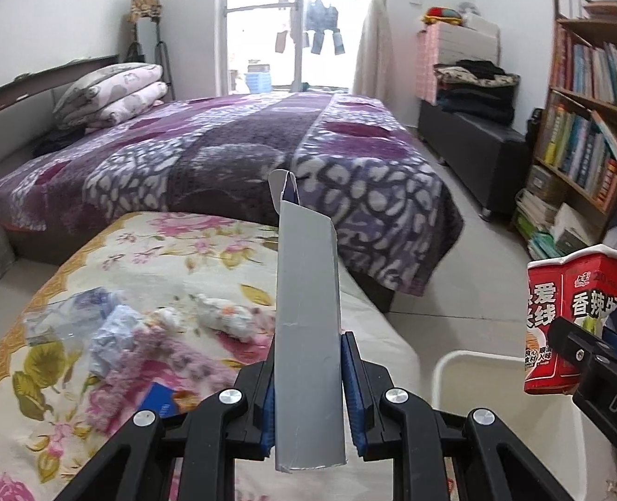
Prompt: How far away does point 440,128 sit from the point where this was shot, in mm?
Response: 1594

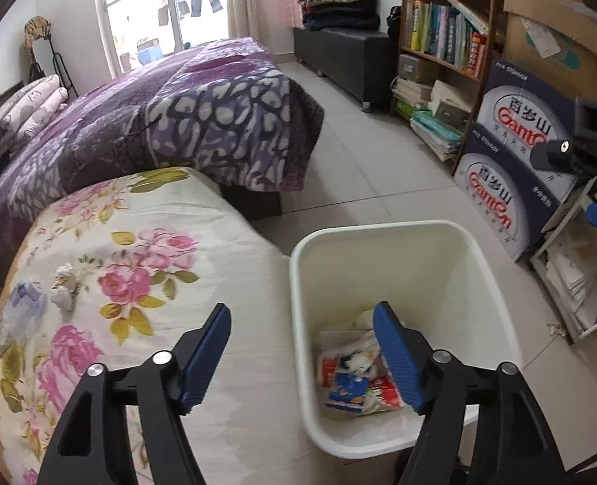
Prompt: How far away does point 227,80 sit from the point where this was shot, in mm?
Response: 397

